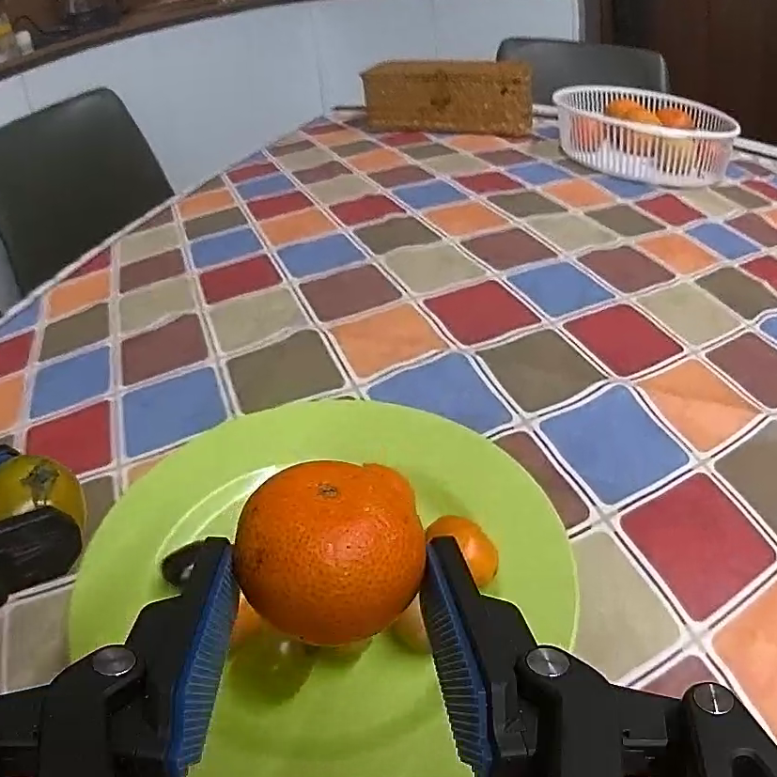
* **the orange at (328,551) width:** 3.7cm.
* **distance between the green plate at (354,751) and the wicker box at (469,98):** 82.0cm.
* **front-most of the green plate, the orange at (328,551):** The orange.
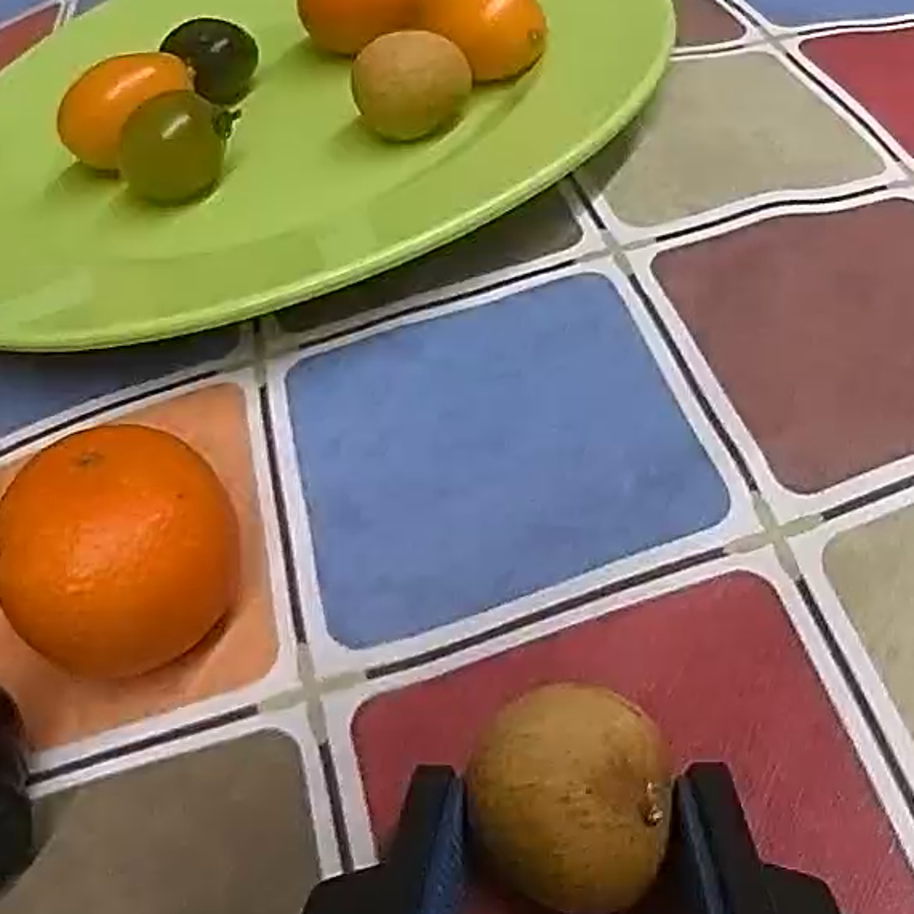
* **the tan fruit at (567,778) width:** 2.4cm.
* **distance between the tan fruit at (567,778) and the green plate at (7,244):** 20.1cm.
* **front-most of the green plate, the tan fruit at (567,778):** The tan fruit.
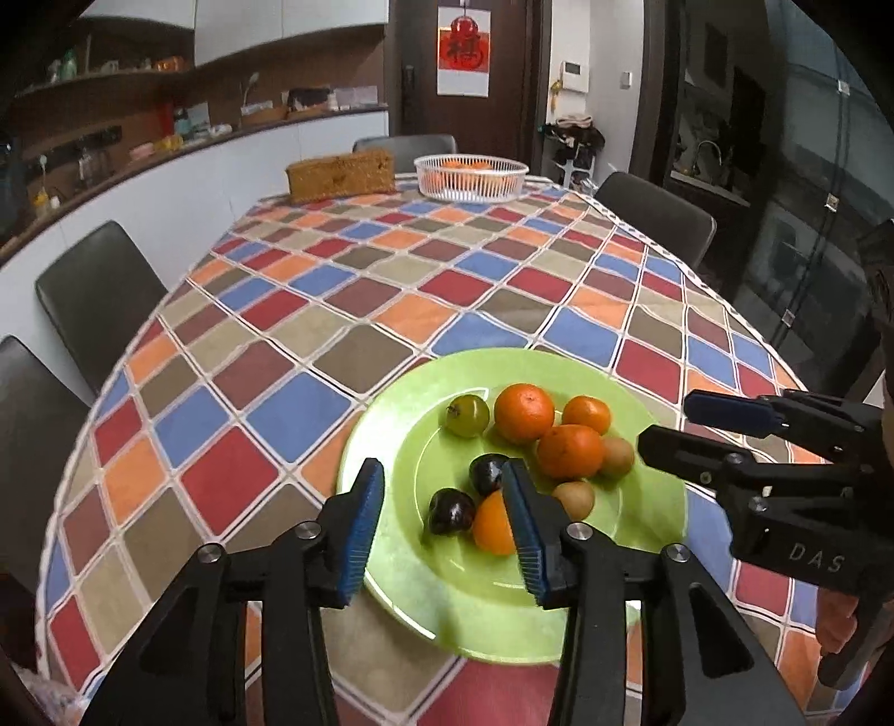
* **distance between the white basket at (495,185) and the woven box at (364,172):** 29.9cm.
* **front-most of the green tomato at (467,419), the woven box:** The green tomato.
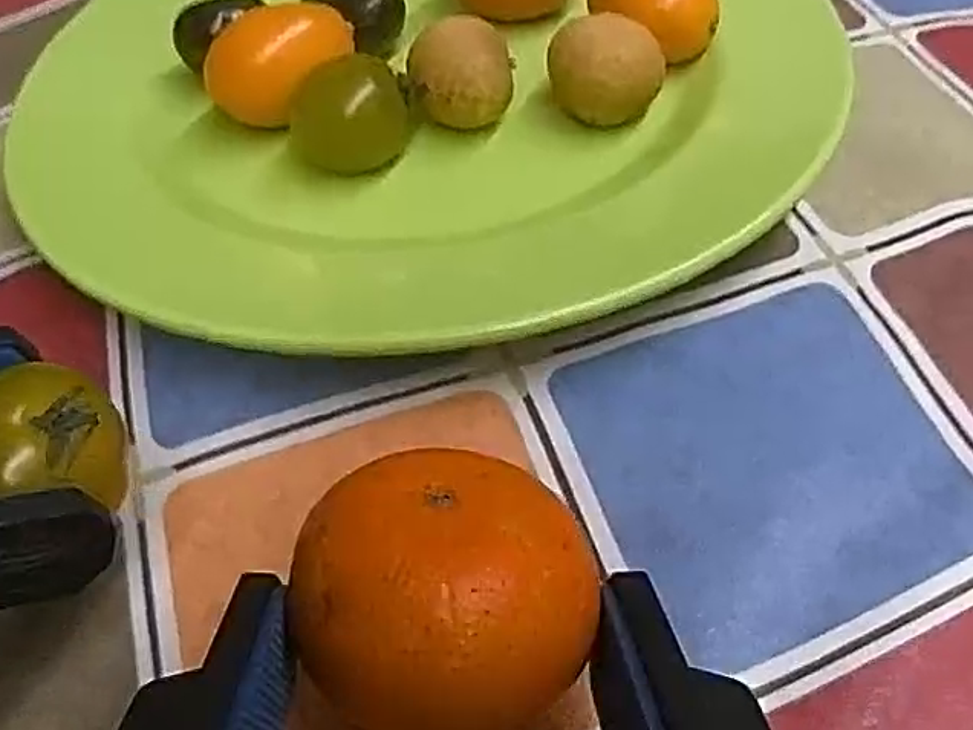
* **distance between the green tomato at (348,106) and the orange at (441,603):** 13.3cm.
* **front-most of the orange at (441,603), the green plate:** The orange.
